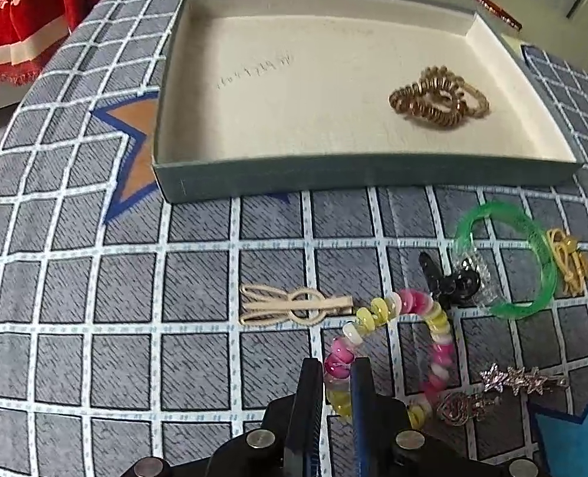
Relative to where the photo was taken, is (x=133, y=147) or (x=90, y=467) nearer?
(x=90, y=467)

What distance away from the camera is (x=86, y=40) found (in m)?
0.271

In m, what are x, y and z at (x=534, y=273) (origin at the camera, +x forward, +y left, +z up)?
(0.199, -0.155, -0.020)

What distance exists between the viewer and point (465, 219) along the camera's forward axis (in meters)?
0.195

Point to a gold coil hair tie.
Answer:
(440, 96)

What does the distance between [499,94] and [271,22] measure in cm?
21.6

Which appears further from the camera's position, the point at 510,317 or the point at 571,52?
the point at 571,52

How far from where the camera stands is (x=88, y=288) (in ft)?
0.567

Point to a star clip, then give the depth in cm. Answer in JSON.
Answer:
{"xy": [521, 377], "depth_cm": 16.0}

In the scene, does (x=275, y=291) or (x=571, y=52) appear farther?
(x=571, y=52)

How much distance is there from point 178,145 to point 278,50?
0.398ft

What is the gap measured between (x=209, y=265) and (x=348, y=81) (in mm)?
170

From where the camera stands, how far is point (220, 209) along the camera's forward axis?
0.653 feet

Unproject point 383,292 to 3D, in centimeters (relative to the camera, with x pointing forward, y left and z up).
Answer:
(18.4, -4.6, -2.8)

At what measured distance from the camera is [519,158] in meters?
0.195

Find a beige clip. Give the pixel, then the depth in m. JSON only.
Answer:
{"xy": [291, 305], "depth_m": 0.176}

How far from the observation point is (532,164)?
202mm

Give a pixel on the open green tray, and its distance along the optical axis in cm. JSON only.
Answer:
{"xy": [363, 176], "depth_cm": 20.1}

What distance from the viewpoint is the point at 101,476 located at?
13.1 cm

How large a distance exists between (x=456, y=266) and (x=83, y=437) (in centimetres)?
22.4

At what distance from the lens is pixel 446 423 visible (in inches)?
6.05
